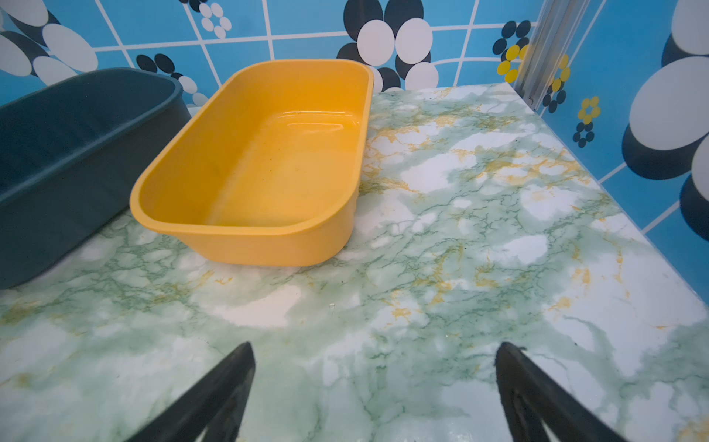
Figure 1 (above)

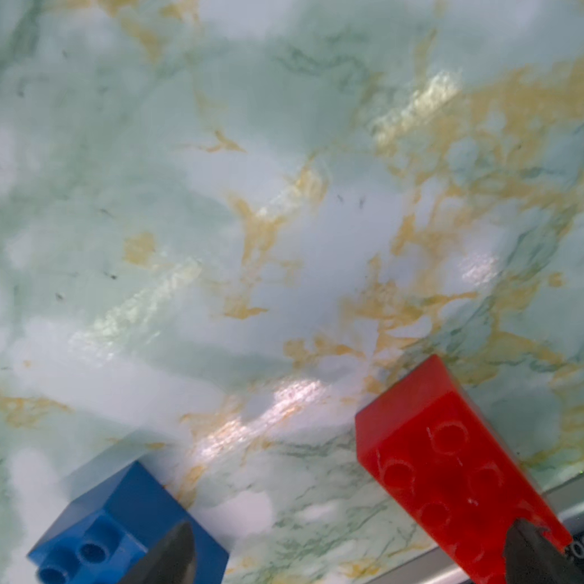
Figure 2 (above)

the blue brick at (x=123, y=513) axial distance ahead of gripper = 13 millimetres
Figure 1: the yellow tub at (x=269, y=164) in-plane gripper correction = left: 115 millimetres, up: 9 millimetres
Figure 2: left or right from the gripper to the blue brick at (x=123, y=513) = left
